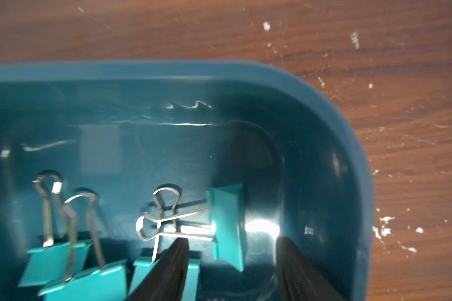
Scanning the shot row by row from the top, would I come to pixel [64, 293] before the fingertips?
no
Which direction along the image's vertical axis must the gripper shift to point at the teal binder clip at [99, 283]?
down
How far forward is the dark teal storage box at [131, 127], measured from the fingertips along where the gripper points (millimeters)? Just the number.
59
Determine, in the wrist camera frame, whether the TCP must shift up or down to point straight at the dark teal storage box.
up
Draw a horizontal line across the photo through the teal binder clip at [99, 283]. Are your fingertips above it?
yes
